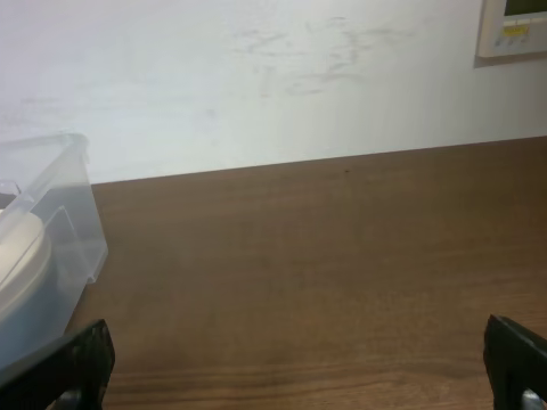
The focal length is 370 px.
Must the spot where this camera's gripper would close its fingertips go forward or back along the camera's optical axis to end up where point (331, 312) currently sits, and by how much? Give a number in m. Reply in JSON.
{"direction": "forward", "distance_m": 0.235}

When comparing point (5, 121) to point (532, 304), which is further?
point (5, 121)

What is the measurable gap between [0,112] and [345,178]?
0.536 metres

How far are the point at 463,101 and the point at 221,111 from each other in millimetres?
384

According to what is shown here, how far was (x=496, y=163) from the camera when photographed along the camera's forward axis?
0.542 m

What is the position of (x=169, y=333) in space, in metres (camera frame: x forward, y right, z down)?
(0.332, -0.092, 0.114)

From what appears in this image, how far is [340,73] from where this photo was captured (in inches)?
21.74

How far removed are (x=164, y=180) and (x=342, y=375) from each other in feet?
1.495

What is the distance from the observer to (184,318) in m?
0.347

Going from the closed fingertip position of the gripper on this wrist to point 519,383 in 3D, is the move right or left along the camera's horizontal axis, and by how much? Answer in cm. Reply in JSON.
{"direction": "right", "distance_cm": 5.0}

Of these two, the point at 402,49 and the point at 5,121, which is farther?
the point at 5,121

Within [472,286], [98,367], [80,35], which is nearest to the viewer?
[98,367]

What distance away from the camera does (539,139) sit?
0.603 meters

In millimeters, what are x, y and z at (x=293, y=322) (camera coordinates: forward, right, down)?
(324, 18, 103)

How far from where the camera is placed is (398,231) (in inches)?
16.61

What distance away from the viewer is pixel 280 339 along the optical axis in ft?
1.017

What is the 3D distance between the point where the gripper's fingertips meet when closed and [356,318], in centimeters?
24.5

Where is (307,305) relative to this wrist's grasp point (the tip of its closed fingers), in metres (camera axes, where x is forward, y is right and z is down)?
(0.245, 0.027, 0.058)

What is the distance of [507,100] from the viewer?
57.3 centimetres

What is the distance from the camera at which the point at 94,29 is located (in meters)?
0.520

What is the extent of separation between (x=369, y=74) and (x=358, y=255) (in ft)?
0.996

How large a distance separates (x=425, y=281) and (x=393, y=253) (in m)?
0.051

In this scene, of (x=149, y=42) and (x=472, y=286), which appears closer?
(x=472, y=286)

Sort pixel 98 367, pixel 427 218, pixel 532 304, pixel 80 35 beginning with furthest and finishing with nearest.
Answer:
1. pixel 80 35
2. pixel 427 218
3. pixel 532 304
4. pixel 98 367

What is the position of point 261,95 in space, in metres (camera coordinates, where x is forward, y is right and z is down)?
(0.568, -0.018, -0.169)

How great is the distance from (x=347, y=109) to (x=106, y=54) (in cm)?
36.4

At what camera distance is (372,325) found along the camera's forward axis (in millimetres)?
312
